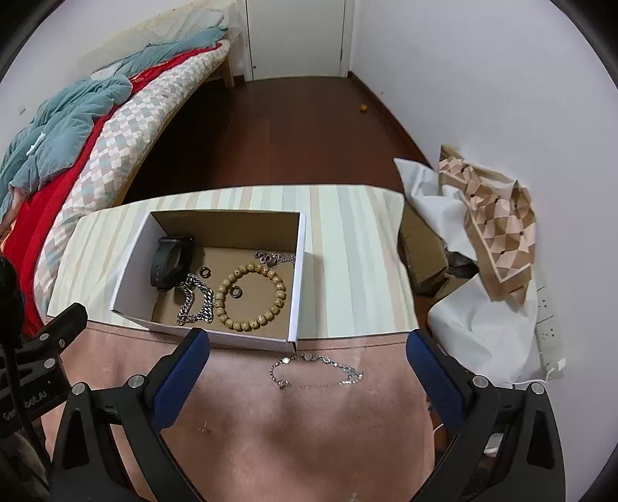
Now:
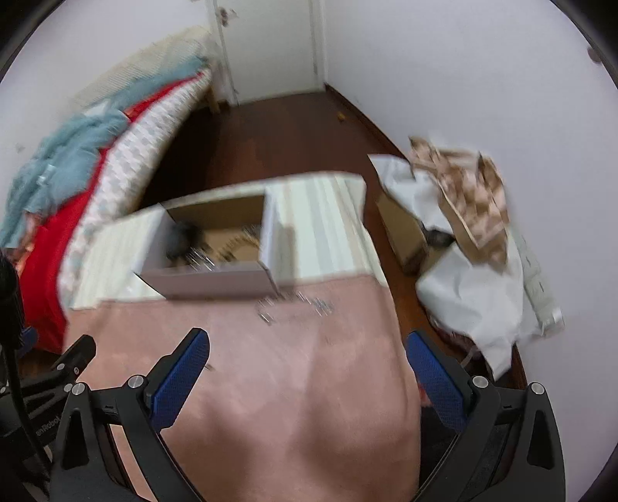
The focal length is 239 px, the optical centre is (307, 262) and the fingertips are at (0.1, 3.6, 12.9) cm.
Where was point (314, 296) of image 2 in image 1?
[342, 358]
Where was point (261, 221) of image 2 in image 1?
[283, 250]
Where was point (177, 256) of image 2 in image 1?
[167, 289]
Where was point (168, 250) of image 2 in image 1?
[153, 274]
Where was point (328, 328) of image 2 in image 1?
[354, 398]
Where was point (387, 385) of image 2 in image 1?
[409, 461]
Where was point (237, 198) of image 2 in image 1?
[254, 213]
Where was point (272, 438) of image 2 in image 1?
out of view
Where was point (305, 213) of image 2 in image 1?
[338, 239]
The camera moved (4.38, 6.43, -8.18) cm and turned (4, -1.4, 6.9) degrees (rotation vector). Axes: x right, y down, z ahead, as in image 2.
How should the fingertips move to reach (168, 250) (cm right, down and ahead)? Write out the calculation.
Match in image 1: (153, 274)
Lens distortion: too large to triangulate
Estimated depth ~ 29.2 cm
Right of the camera ~ -19.4 cm
Down from the camera ~ -1.6 cm
Offset = (right, down, depth) - fingertips = (-19.4, -1.6, 29.2) - (0.1, 3.6, 12.9) = (-19.5, -5.2, 16.3) cm
Between the fingers? no
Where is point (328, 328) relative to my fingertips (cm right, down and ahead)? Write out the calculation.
Match in image 1: (354, 398)
Lens distortion: too large to triangulate
Estimated depth ~ 27.2 cm
Right of the camera ~ 2.4 cm
Down from the camera ~ 7.7 cm
Offset = (right, down, depth) - fingertips = (2.4, 7.7, 27.2) - (0.1, 3.6, 12.9) = (2.3, 4.1, 14.3) cm
Between the fingers? no
